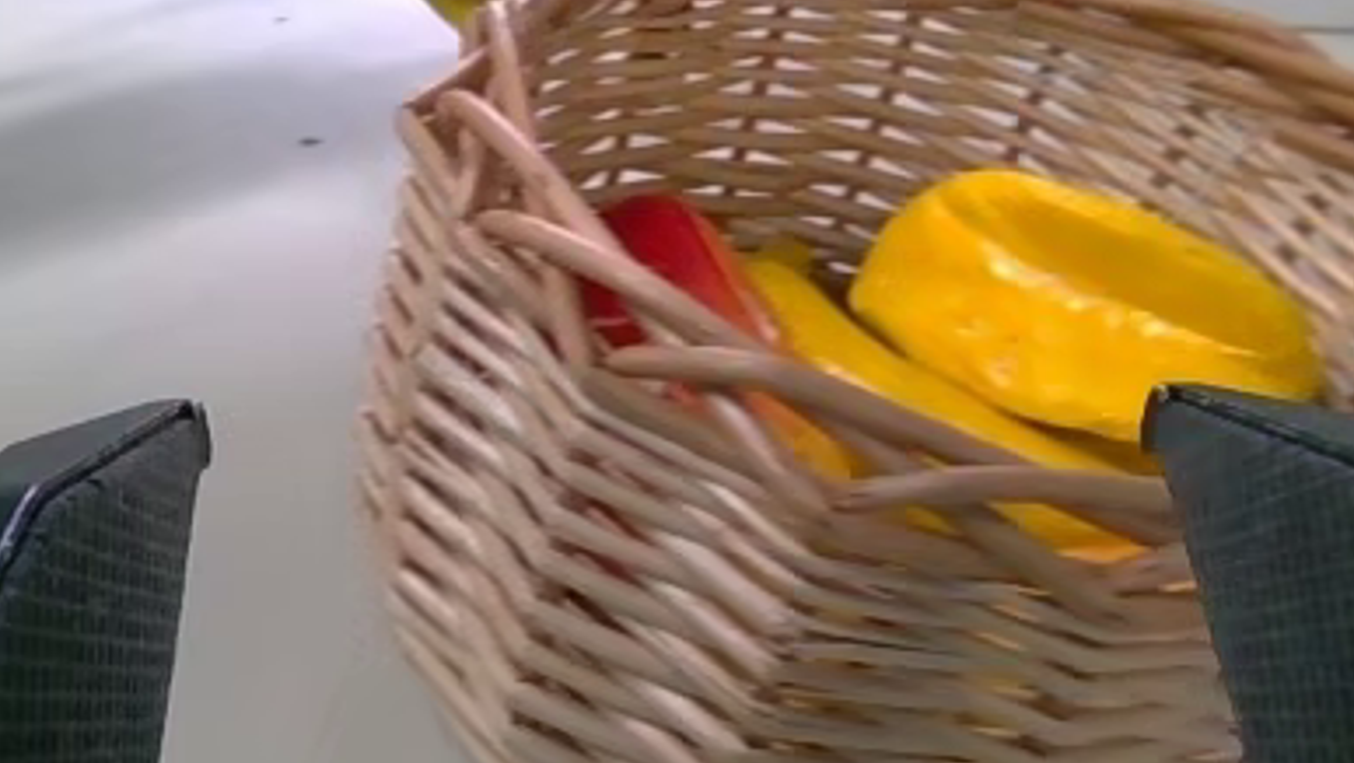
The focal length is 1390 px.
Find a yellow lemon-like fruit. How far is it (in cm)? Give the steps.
Pixel: (1047, 295)
Opposite edges: (1043, 422), (1148, 212)
Apparent size = √((1148 - 1043)² + (422 - 212)²) = 235 px
Actual size ≈ 4.7 cm
Distance from the camera = focal length · actual size / apparent size = 1390 · 4.7 / 235 = 27.8 cm
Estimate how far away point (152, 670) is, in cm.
8.9
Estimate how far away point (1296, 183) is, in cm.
28.3
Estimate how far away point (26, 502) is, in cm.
7.3
